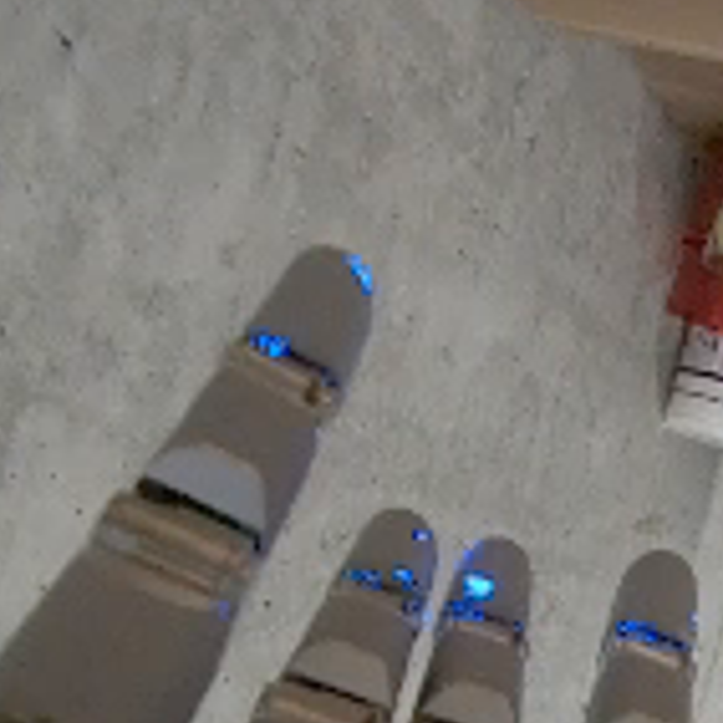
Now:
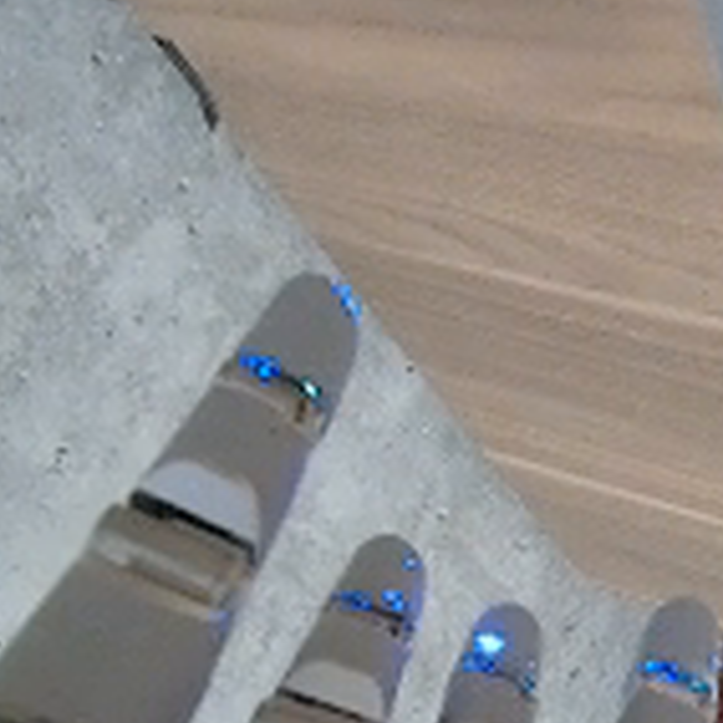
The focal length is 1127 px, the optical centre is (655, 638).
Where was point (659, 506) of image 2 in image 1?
out of view
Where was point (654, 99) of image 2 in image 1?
out of view
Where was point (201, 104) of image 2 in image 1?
out of view
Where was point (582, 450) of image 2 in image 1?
out of view
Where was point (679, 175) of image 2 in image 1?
out of view
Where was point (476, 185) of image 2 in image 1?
out of view
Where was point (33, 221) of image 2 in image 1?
out of view
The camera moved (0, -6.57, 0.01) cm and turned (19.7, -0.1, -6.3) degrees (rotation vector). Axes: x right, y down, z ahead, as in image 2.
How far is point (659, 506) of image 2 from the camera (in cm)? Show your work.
In image 1: out of view, so can't triangulate
Depth by eye ~ 57.1 cm
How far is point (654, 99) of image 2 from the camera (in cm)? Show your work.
In image 1: out of view, so can't triangulate
Depth by eye ~ 30.0 cm
